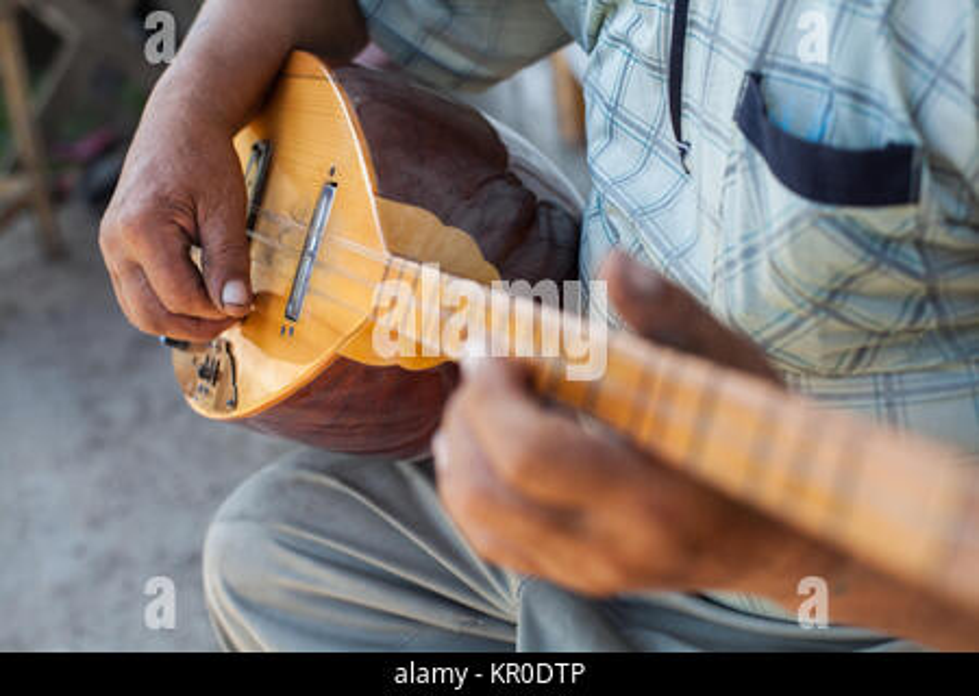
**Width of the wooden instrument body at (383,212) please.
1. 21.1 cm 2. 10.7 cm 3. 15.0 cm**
1

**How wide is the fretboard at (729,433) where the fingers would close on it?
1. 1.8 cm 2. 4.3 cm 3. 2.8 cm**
2

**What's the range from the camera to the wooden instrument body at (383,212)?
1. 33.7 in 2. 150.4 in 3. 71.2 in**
1

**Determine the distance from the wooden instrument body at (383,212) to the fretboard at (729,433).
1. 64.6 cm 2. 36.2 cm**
2

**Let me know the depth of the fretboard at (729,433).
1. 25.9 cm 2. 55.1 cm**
2

